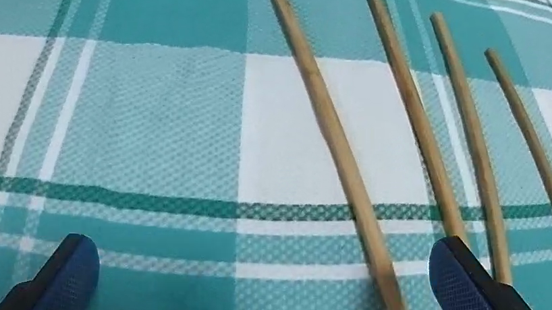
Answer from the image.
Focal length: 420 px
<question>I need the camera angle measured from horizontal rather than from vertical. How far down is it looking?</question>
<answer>58°</answer>
